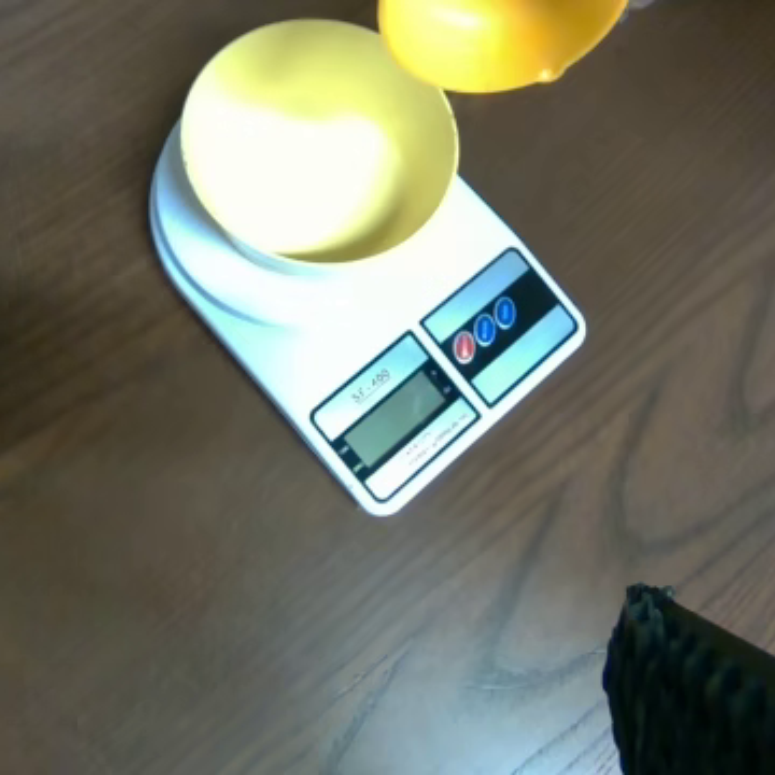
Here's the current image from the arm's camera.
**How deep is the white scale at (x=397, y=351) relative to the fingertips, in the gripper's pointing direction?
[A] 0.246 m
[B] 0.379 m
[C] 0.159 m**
[A]

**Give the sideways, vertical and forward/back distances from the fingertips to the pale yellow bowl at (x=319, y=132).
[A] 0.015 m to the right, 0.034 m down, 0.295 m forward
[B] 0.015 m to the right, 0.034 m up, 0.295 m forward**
[B]

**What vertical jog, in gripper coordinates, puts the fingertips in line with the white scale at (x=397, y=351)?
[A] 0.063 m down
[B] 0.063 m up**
[A]

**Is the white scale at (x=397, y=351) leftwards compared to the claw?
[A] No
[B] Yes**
[A]

